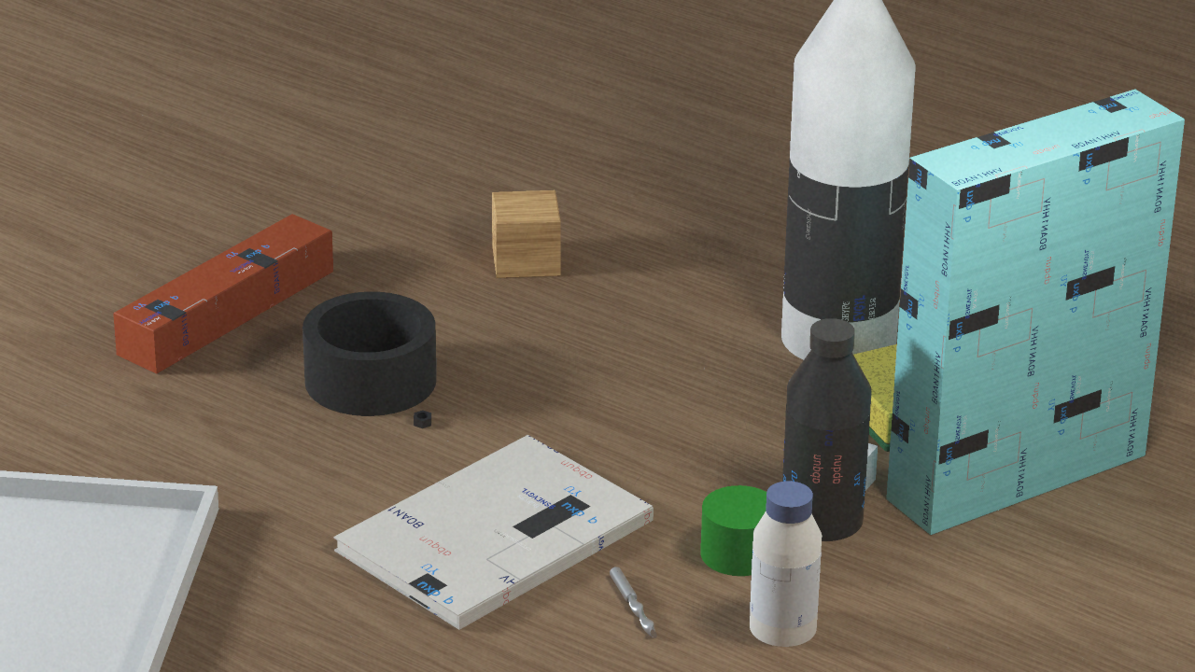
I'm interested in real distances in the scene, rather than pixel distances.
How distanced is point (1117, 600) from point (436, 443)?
50.3 cm

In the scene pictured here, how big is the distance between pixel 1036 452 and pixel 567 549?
34.0 centimetres

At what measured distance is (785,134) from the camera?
2.797 meters

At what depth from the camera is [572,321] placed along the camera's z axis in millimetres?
2533

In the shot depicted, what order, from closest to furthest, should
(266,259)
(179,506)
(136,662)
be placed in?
(136,662), (179,506), (266,259)

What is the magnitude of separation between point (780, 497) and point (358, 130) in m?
0.781

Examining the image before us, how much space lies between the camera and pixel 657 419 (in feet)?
7.927

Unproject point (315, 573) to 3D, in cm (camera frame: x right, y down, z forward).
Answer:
(-19.2, 16.2, 224.7)

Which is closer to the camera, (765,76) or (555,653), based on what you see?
(555,653)

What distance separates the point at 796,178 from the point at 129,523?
548 mm

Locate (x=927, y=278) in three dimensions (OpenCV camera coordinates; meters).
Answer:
(0.221, -0.038, 2.208)

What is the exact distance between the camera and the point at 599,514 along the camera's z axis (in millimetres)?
2290

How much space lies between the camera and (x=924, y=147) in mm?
2782

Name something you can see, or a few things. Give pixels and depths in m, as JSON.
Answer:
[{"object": "cube", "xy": [526, 233], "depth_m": 2.568}, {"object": "book", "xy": [493, 530], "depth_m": 2.272}]

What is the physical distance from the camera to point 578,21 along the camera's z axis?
9.776ft

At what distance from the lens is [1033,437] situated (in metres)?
2.304

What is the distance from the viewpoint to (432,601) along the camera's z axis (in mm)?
2208

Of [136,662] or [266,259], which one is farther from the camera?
[266,259]
